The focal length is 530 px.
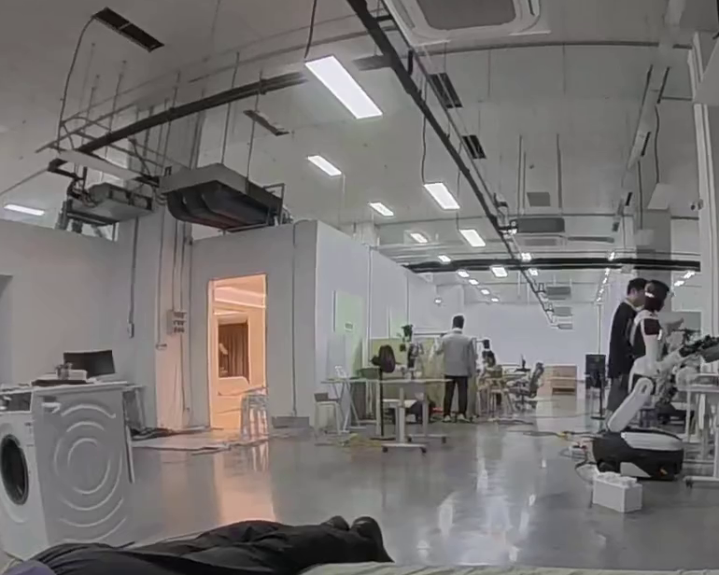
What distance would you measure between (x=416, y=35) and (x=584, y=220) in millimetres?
4843

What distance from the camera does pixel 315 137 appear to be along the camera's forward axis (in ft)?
26.40

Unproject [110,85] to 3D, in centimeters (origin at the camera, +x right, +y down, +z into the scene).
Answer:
(-354.4, -297.3, 693.5)

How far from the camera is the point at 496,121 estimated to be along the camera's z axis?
24.990ft

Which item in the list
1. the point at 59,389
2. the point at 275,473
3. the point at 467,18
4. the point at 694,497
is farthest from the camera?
the point at 275,473

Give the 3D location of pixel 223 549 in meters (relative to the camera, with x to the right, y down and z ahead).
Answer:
(-0.264, 0.443, 0.865)

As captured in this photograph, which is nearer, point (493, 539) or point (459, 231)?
point (493, 539)

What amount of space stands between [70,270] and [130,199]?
1261 millimetres

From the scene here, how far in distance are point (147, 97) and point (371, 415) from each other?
5354 mm

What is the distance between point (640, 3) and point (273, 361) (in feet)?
20.87

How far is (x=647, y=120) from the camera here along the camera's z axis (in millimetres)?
6294

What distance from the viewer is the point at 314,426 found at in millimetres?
6856

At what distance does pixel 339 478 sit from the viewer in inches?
166.61

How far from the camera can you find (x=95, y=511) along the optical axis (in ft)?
7.58

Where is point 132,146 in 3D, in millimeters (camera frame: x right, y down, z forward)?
(-3388, -2221, 7576)

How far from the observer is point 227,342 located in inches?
308.43

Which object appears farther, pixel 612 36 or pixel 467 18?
pixel 612 36

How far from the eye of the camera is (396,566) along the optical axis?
92.1cm

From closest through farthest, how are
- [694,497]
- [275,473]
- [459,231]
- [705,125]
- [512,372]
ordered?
[694,497] < [275,473] < [705,125] < [512,372] < [459,231]

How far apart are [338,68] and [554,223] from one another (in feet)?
14.32

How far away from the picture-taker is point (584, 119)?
6972mm

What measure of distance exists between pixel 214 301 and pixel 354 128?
3.16 metres
